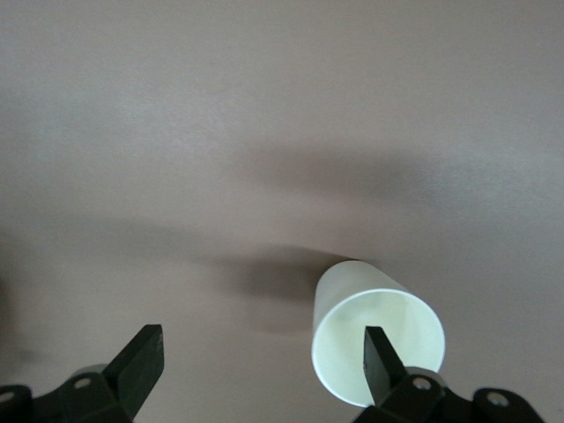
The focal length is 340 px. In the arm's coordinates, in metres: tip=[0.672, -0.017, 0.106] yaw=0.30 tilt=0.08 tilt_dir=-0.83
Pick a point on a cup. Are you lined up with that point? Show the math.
Cup: at (411, 330)
Where the gripper would land: (267, 271)
Error right in the image ≈ 0.101 m
Error up in the image ≈ -0.031 m
Image right, in the arm's axes = (cos(yaw), sin(yaw)) = (cos(0.30), sin(0.30)) = (0.955, 0.296)
Image up, in the arm's axes = (-sin(yaw), cos(yaw)) = (-0.296, 0.955)
Move = error right · image right + error up · image up = 0.101 · (0.955, 0.296) + (-0.031) · (-0.296, 0.955) = (0.106, 0.000) m
Goal = tip + move = (0.672, -0.017) + (0.106, 0.000) = (0.778, -0.017) m
Length of the move = √(0.106² + 0.000²) = 0.106 m
Lined up (within 0.02 m)? 0.106 ≥ 0.02, so no
